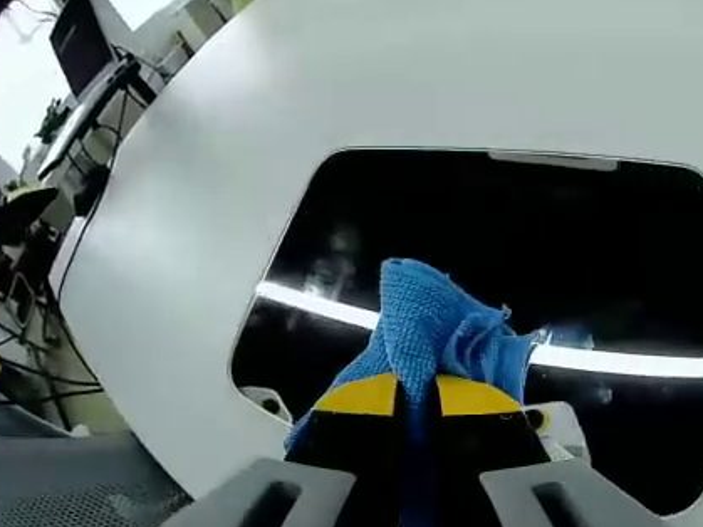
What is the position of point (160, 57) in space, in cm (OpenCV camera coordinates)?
(-274.2, -265.5, 370.3)

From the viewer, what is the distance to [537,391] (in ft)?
0.36

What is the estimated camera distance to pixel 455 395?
0.297ft

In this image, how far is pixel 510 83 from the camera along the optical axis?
190mm

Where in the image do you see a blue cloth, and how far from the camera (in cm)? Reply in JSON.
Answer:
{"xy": [437, 333], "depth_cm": 10.6}

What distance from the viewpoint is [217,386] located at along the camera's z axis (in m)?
0.18

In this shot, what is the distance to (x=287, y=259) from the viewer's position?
19.8 cm

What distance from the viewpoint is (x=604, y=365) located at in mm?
102

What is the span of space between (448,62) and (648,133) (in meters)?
0.16

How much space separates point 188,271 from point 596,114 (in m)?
0.29

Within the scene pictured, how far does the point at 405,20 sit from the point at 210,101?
0.885 ft

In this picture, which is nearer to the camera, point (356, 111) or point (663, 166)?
point (663, 166)

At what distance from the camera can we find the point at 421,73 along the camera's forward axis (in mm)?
233

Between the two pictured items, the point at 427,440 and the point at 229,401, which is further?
the point at 229,401

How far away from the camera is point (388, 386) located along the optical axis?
9.7 centimetres

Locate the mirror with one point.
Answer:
[579, 247]

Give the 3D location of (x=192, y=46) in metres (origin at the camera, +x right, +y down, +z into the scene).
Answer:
(-2.321, -2.864, 3.825)

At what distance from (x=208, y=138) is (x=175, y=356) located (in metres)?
0.24

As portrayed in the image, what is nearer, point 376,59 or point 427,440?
point 427,440
